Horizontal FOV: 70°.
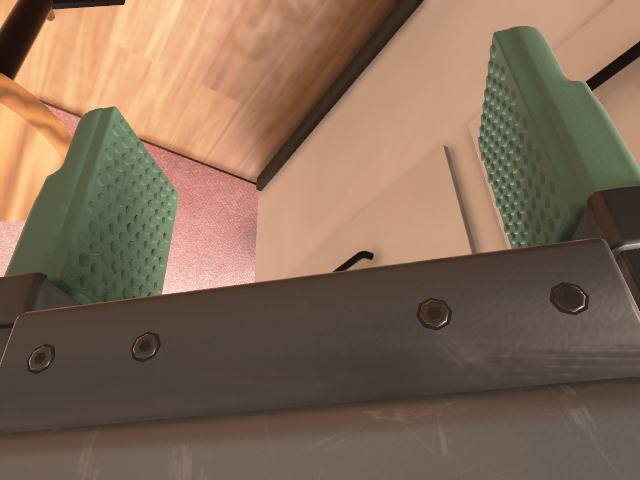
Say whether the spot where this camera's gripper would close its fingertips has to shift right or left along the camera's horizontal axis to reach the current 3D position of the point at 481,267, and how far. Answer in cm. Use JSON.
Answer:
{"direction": "right", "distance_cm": 2.6}

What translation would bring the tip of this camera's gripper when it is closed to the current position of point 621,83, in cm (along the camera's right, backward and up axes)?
(40.2, -47.3, 17.5)

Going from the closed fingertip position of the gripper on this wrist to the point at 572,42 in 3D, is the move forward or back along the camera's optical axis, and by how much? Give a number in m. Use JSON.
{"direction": "forward", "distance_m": 0.557}

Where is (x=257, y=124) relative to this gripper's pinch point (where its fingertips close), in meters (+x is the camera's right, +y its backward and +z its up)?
(-0.201, -1.356, 0.346)

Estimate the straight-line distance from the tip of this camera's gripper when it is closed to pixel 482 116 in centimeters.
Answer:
4.7

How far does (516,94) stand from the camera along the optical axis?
9.5 cm

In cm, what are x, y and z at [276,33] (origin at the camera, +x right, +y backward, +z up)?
(-11.7, -122.3, 55.6)

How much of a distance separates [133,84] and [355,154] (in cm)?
70.6

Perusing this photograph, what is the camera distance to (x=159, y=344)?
0.226 ft

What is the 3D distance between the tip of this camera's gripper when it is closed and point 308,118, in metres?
1.36

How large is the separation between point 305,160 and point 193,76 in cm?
40.7

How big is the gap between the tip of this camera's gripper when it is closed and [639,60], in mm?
654

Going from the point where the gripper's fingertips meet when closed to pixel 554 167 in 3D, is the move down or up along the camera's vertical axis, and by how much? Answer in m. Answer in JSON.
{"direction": "down", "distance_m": 0.019}

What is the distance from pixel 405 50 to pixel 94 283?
114.0cm

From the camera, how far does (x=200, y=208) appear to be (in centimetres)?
180.7

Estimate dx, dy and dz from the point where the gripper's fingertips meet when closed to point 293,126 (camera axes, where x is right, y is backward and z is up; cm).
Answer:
(-8.4, -136.8, 34.2)

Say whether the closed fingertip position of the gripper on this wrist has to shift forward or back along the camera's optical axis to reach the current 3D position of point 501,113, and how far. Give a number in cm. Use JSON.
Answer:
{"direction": "back", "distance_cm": 2.2}

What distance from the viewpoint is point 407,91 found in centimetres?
104.7

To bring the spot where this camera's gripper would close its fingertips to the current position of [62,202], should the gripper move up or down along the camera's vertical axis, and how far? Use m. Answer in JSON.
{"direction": "down", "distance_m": 0.024}

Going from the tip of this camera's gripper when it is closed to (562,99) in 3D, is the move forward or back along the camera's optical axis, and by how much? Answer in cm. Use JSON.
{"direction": "back", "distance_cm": 3.9}
